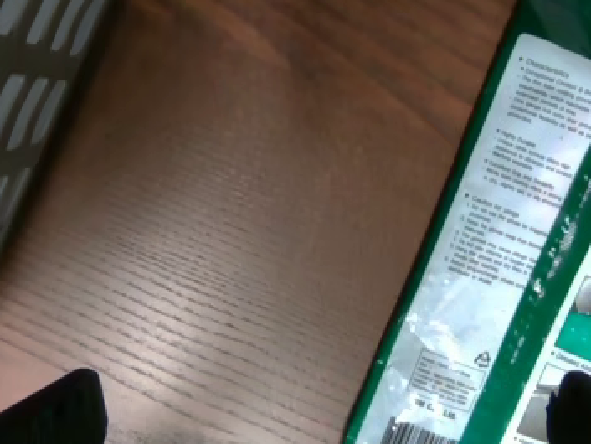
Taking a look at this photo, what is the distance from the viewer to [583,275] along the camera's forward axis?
0.845 feet

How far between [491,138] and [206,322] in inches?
6.50

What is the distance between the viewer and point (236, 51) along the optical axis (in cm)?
25.4

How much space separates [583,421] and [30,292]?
25.6cm

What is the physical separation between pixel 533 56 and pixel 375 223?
0.356ft

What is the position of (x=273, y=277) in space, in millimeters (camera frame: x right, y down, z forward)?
(-10, 27, 272)

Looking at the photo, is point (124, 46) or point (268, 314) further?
point (268, 314)

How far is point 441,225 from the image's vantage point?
0.26m

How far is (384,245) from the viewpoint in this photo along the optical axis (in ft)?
0.89

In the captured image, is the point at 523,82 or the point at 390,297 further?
the point at 390,297

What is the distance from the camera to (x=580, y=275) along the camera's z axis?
0.26m

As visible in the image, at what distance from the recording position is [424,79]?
258 mm

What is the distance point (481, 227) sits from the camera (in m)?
0.26

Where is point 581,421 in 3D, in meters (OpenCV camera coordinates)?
(0.045, 0.031, 0.083)

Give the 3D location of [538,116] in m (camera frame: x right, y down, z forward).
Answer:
(0.115, -0.050, 0.249)

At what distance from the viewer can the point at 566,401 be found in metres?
0.09

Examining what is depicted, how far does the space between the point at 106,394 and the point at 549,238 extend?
0.764ft

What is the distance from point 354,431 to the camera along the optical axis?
27.4 centimetres

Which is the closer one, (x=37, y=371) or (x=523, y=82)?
(x=523, y=82)

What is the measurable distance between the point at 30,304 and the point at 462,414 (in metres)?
0.22

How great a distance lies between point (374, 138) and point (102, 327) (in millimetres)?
162
